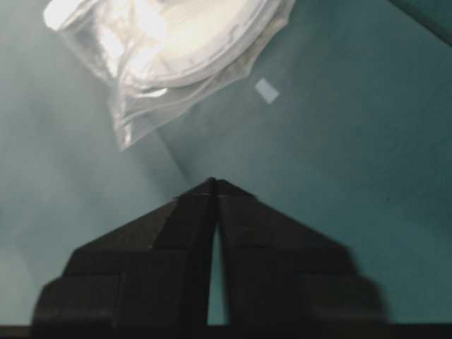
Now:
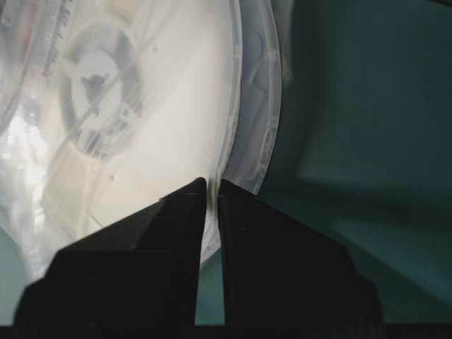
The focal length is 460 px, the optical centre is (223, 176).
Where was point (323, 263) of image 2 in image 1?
on the gripper
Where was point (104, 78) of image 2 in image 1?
out of view
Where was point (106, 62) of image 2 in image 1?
out of view
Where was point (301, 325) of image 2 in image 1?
on the gripper
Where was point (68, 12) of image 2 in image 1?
out of view
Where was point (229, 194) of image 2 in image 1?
on the gripper
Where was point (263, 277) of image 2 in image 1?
on the gripper
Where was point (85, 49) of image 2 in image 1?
out of view
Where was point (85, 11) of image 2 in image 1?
out of view
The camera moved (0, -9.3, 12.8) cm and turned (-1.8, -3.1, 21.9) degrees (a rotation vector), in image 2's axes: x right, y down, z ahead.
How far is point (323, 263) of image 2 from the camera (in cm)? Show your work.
Same point in image 1: it moves with the camera, so can't triangulate
Depth ~ 7.8 cm
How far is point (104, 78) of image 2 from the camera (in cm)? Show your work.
Same point in image 1: out of view, so can't triangulate
Depth ~ 20.6 cm
